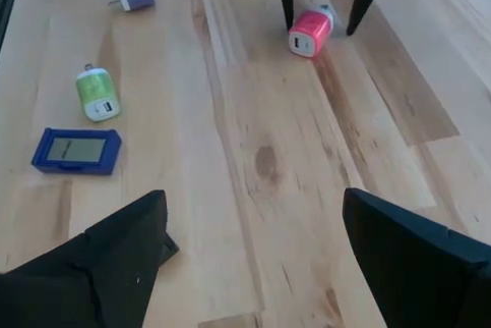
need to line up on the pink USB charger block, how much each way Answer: 58 mm right / 45 mm up
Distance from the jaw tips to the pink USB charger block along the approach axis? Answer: 209 mm
